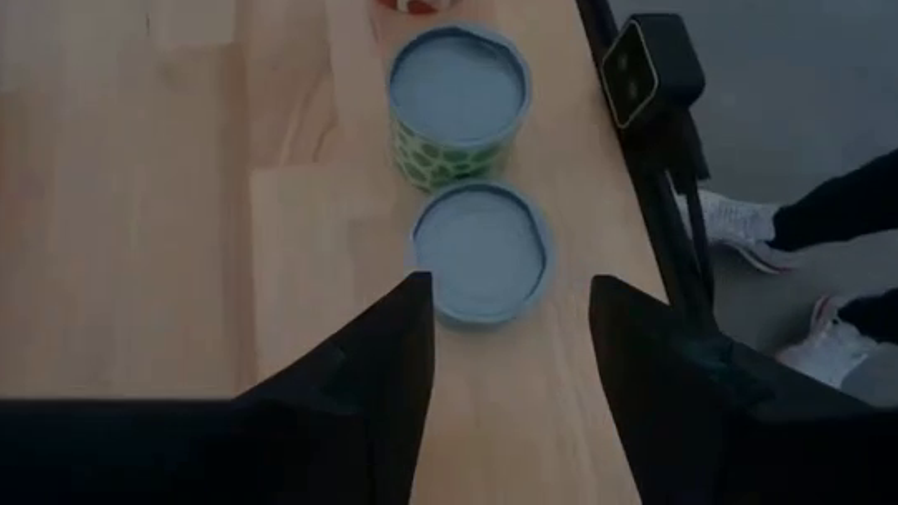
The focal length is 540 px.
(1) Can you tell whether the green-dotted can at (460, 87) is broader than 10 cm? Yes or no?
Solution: no
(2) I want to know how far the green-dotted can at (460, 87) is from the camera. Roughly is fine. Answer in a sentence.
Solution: The camera is separated from the green-dotted can at (460, 87) by 24 cm.
